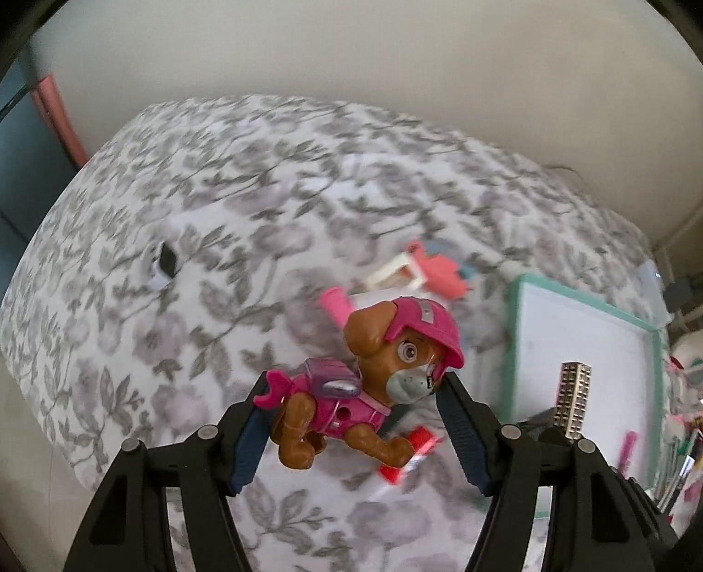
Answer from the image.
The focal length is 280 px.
[INFO] the surface at x=562, y=193 camera distance: 36 cm
[INFO] the surface at x=298, y=536 camera distance: 16 cm
[INFO] the surface at x=488, y=138 camera distance: 42 cm
[INFO] the surface at x=261, y=179 camera distance: 33 cm
[INFO] the surface at x=243, y=445 camera distance: 7 cm
